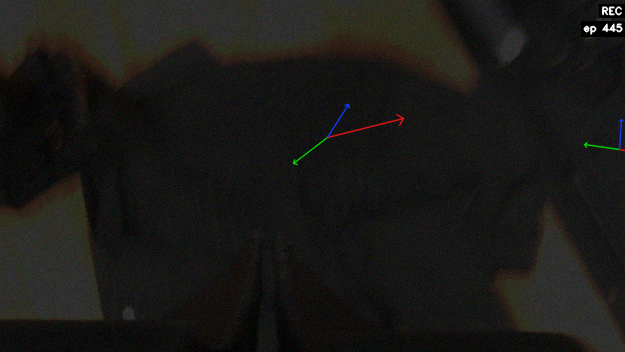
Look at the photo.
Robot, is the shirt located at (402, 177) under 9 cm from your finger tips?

No

